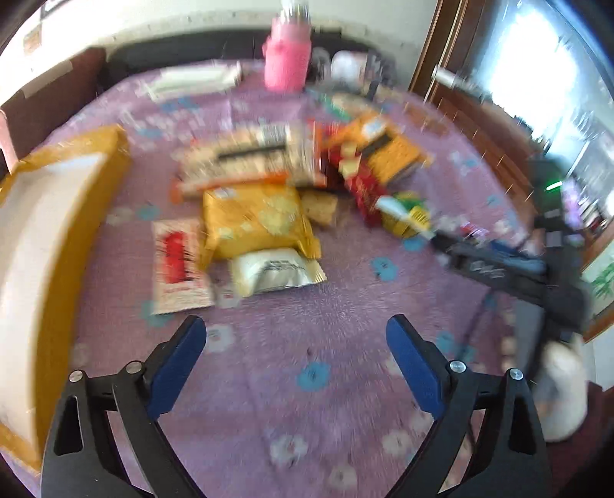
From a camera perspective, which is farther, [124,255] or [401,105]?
[401,105]

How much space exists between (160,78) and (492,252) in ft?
2.285

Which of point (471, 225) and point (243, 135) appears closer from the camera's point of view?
point (243, 135)

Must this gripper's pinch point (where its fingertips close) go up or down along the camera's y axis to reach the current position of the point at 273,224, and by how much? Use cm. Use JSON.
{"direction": "up", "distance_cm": 5.1}

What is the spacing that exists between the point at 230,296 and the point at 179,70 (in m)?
0.630

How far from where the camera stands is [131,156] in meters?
0.208

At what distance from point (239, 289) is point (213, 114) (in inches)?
10.30

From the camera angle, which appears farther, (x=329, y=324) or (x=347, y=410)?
(x=329, y=324)

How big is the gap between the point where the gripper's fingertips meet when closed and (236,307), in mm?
38

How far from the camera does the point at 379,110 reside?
1.176 feet

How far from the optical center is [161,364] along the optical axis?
0.068m

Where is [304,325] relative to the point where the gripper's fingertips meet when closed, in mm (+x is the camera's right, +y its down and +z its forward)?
(6, 11, 11)

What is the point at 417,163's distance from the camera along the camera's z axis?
0.690 ft

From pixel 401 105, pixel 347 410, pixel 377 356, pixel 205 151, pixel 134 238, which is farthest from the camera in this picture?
pixel 401 105

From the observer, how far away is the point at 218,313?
13.7cm

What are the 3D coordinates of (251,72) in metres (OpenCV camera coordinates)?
(-0.101, -0.411, 0.421)

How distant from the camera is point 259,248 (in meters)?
0.149

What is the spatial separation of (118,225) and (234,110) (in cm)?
22.6

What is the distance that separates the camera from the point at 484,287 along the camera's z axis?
178 mm

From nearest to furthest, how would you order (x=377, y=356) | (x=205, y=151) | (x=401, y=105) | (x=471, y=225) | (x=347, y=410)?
(x=347, y=410) < (x=377, y=356) < (x=205, y=151) < (x=471, y=225) < (x=401, y=105)

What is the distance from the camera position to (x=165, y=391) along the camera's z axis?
0.212ft

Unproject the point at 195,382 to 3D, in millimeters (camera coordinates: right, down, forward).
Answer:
(-56, 74, 110)

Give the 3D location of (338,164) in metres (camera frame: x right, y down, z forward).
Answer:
(0.037, -0.075, 0.193)

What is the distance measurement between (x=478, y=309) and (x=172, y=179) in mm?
311

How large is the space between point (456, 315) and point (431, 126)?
14.98 inches

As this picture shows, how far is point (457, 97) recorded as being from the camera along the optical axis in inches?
31.59

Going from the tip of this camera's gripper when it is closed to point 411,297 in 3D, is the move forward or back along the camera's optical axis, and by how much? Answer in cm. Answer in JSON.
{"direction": "forward", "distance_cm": 3.4}
